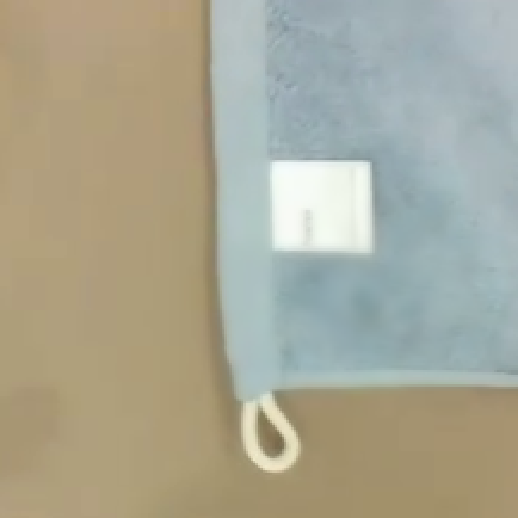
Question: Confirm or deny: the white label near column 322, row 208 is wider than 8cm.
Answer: nope

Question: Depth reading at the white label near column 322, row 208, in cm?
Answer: Around 26.4cm.

